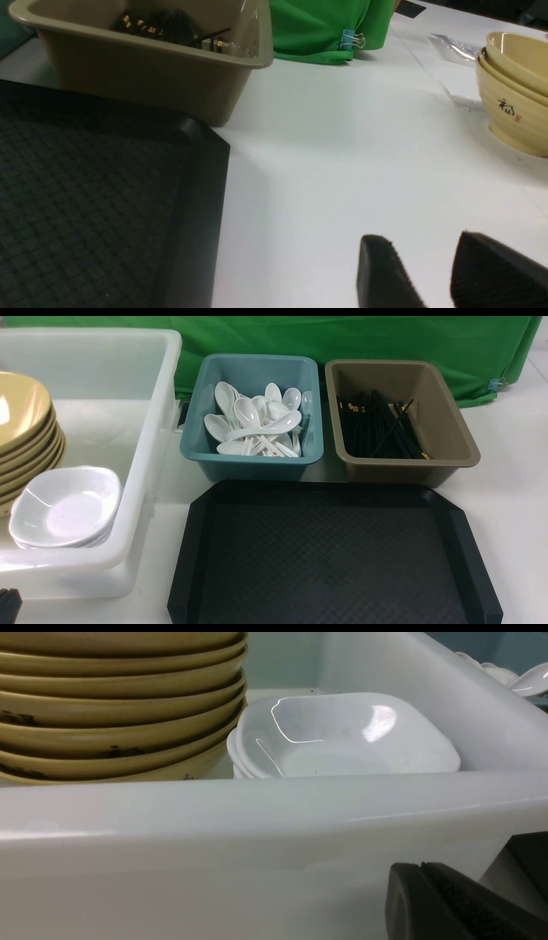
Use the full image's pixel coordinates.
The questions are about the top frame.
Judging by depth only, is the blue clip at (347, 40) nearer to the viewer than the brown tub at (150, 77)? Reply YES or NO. NO
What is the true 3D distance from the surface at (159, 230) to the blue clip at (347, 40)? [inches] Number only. 19.4
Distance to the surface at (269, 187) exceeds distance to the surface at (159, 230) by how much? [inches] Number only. 3.1
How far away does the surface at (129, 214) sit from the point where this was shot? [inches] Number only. 11.7
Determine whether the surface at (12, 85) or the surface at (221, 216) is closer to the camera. surface at (221, 216)
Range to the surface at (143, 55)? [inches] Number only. 13.9
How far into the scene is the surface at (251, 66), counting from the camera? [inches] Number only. 14.2
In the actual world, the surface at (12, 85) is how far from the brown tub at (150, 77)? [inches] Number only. 5.3
